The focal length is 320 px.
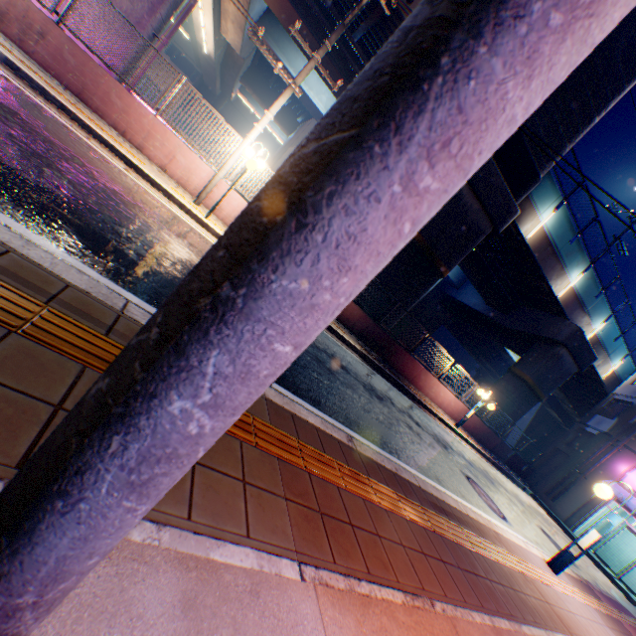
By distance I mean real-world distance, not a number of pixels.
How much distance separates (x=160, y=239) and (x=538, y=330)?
76.8ft

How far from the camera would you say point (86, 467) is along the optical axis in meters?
0.43

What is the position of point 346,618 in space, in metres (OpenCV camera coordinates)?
(0.15, 1.58, 1.67)

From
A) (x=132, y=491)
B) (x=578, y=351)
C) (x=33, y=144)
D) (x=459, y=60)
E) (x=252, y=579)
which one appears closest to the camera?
(x=459, y=60)

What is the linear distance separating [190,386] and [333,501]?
2.44 metres

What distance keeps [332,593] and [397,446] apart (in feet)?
14.6

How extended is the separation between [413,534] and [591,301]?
23572 millimetres

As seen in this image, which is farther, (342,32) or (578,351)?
(578,351)

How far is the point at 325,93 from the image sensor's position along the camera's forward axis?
62.5 ft

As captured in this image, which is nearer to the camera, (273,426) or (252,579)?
(252,579)

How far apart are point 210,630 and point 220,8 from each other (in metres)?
22.5

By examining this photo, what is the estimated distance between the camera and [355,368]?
29.2 ft

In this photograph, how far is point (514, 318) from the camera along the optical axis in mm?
22656

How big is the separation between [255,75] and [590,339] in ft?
107

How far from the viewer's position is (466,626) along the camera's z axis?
246 cm

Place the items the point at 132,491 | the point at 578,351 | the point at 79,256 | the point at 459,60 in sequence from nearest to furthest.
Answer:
the point at 459,60 < the point at 132,491 < the point at 79,256 < the point at 578,351

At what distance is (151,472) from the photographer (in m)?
0.45

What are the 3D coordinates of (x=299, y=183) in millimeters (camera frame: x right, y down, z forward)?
(-22, -160, 378)

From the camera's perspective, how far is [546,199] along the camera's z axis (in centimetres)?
1577

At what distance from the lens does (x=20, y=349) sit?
1.49 meters

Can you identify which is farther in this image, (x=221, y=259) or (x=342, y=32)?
(x=342, y=32)

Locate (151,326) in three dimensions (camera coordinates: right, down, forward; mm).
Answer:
(-227, 12, 434)

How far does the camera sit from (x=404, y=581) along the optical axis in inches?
91.3
